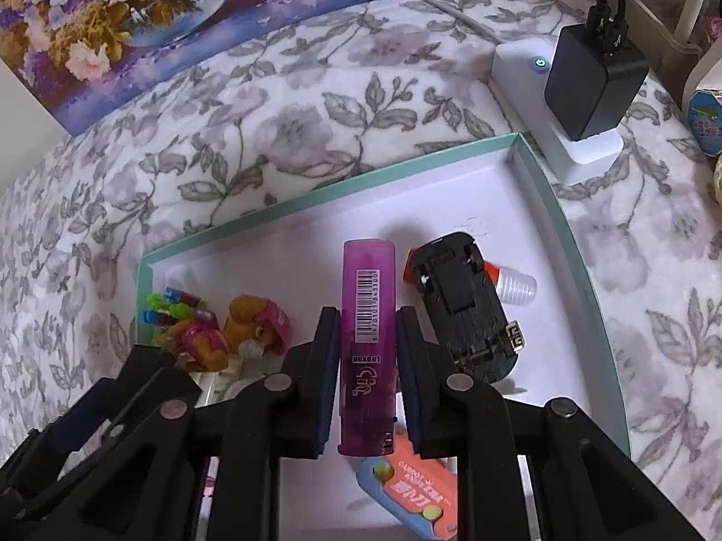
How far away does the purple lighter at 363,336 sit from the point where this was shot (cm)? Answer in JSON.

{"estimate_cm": 10.9}

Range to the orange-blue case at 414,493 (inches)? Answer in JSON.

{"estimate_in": 5.4}

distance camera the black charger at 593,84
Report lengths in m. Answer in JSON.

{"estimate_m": 0.136}

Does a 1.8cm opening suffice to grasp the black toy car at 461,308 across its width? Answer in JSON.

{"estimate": false}

